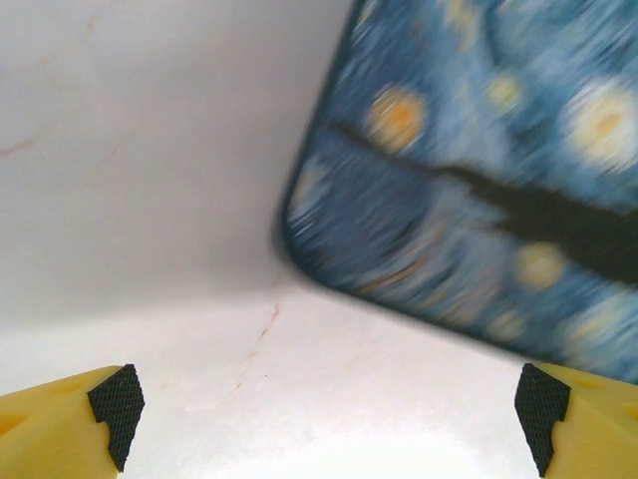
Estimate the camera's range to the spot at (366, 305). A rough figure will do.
16cm.
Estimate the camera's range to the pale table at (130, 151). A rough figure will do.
15cm.
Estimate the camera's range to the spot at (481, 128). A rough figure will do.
17cm.
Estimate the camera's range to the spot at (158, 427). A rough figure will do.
14cm.
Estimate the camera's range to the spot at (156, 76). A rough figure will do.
15cm.
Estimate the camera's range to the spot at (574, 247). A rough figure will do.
17cm.
